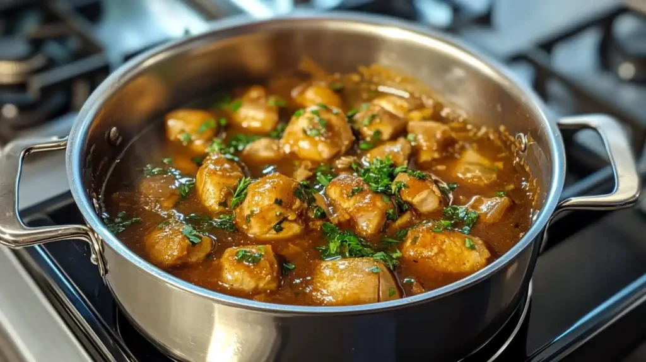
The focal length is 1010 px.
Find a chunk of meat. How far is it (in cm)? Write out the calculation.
Pixel: (444, 251)
Edge pixels: (403, 246), (489, 256)
Size in pixels = √((489 − 403)² + (256 − 246)²) = 87 px
Real size ≈ 4.7 cm
Distance = focal length × real size ÷ size in pixels = 1010 × 4.7 ÷ 87 = 54.6 cm
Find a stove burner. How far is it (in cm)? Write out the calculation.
Pixel: (479, 355)
Edge pixels: (121, 338), (525, 329)
Size in pixels = √((525 − 121)² + (338 − 329)²) = 404 px
Real size ≈ 21.7 cm
Distance = focal length × real size ÷ size in pixels = 1010 × 21.7 ÷ 404 = 54.2 cm
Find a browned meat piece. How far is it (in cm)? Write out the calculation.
Pixel: (352, 282)
Edge pixels: (311, 282), (396, 282)
Size in pixels = 396 − 311 = 85 px
Real size ≈ 4.4 cm
Distance = focal length × real size ÷ size in pixels = 1010 × 4.4 ÷ 85 = 52.3 cm
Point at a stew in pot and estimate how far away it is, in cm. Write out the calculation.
Pixel: (320, 192)
Edge pixels: (106, 192), (533, 192)
Size in pixels = 533 − 106 = 427 px
Real size ≈ 25.0 cm
Distance = focal length × real size ÷ size in pixels = 1010 × 25.0 ÷ 427 = 59.1 cm
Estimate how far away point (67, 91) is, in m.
0.740
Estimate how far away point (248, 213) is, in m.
0.564
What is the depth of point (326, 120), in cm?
63.4
